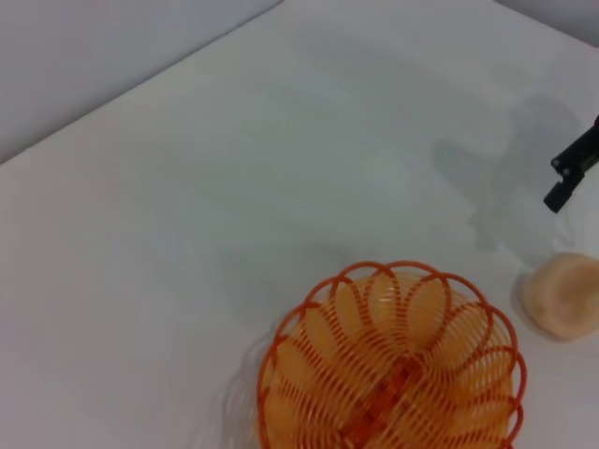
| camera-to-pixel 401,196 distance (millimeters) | 482 |
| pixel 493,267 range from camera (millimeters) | 451 |
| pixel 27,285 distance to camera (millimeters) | 356 |
